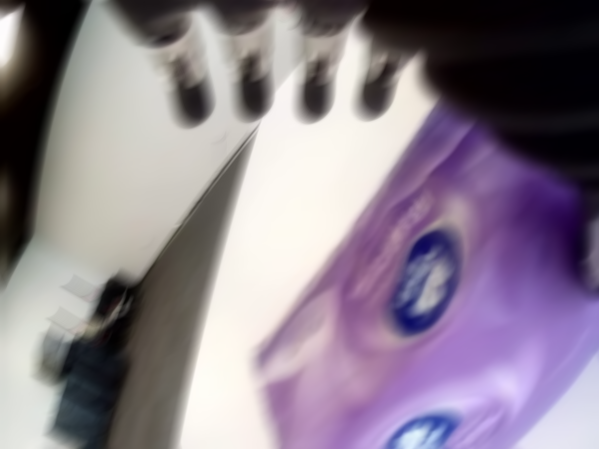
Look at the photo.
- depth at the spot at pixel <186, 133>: 11.5ft.
